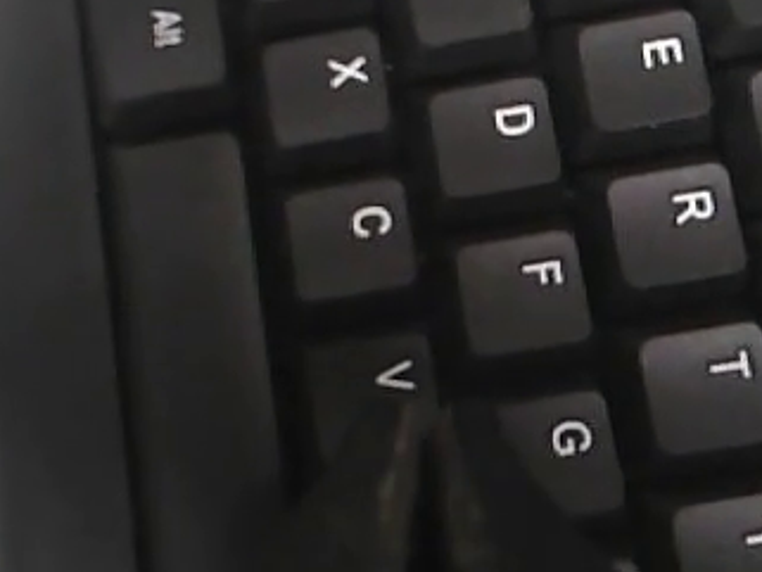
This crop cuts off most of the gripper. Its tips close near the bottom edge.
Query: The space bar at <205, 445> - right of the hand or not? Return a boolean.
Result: false
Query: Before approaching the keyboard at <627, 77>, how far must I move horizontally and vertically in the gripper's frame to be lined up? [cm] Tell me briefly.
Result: You'd move 2.5 cm right and 4.1 cm up.
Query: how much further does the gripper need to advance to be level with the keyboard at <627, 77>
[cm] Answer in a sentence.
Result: To be level with the keyboard at <627, 77>, the gripper must still advance 3.5 cm.
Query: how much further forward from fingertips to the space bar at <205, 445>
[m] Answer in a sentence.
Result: Projected onto the approach axis, the distance from the fingertips to the space bar at <205, 445> comes to 0.016 m.
